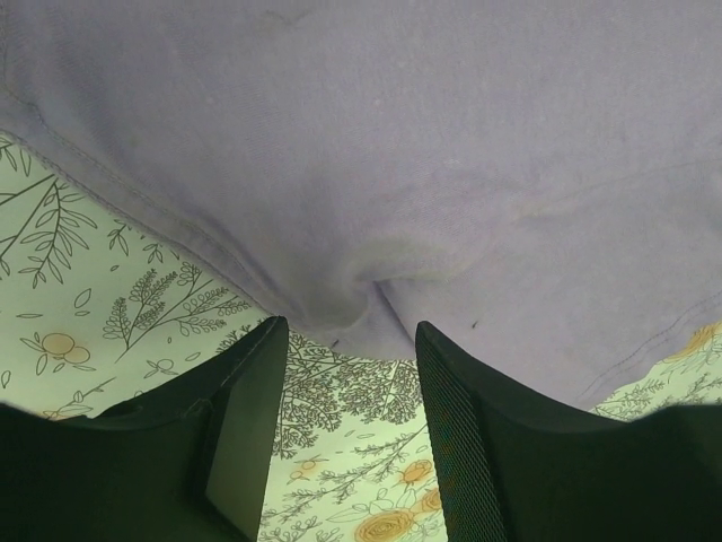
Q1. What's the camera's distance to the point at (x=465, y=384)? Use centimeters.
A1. roughly 8.9cm

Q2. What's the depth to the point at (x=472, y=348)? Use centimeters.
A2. roughly 20.8cm

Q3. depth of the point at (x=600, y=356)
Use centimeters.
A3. roughly 23.8cm

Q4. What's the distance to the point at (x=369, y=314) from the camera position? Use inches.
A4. roughly 7.0in

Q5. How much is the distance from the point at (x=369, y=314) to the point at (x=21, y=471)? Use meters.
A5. roughly 0.146m

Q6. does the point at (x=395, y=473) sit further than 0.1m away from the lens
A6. yes

